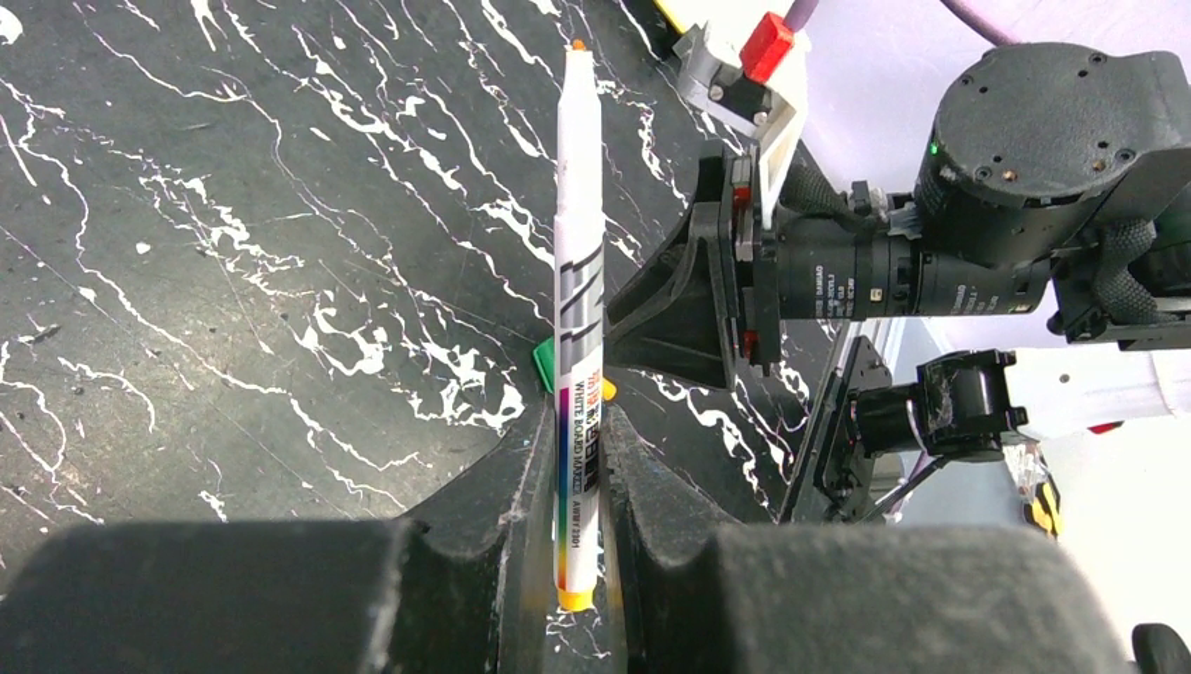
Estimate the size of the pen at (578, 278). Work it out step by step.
Physical size ≈ 12.5 cm
Edge pixels: (578, 41), (578, 610)
Apparent size = 610 − 41 = 569 px
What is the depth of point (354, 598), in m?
0.03
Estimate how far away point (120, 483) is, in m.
0.22
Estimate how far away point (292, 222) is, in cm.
28.7
